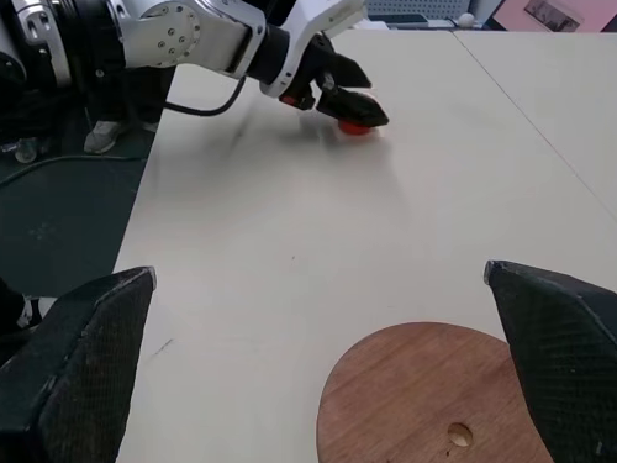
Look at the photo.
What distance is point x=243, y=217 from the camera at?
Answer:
14.6 in
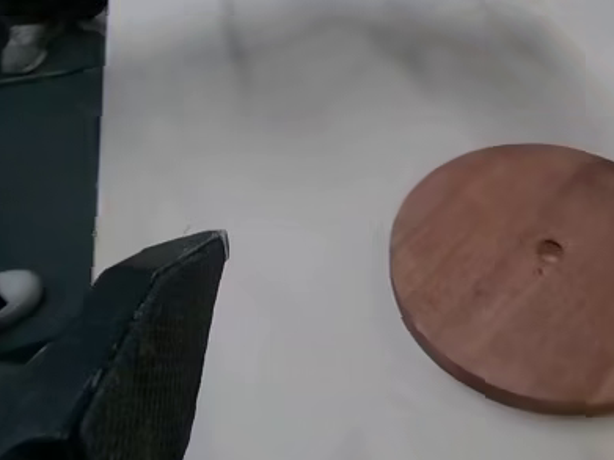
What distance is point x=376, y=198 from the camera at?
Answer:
12.3 in
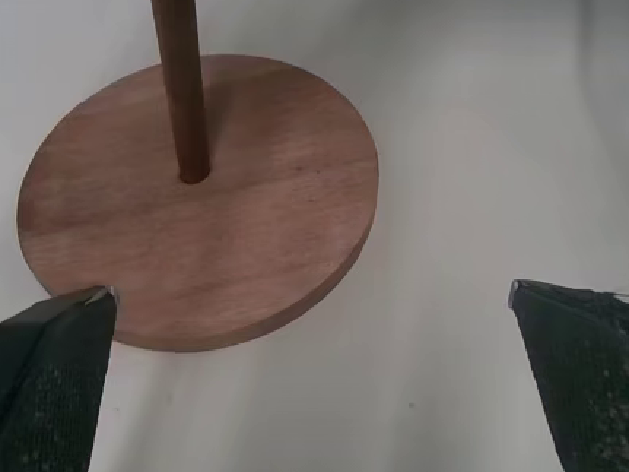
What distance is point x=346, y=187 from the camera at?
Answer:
8.4 in
